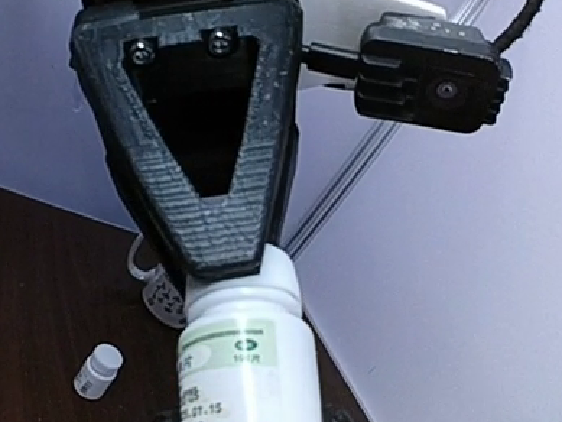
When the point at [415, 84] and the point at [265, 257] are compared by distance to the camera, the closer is the point at [265, 257].
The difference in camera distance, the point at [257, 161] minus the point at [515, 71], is -26 in.
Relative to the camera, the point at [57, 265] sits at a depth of 22 in.
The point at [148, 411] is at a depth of 19 in.
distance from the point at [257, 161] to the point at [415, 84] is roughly 3 in
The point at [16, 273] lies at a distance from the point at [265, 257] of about 20 in.
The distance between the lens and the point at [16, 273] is 20 in.
